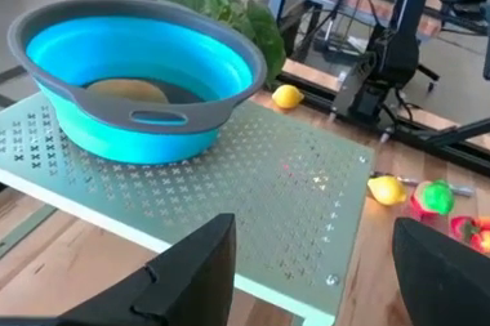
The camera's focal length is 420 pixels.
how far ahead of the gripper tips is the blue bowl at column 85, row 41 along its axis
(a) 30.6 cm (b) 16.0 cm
a
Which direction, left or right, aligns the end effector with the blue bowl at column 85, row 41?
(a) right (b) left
b
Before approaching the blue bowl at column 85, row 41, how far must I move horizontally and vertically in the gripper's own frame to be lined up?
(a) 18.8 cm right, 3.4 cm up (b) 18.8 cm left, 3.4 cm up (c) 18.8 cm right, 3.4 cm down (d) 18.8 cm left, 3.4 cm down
b
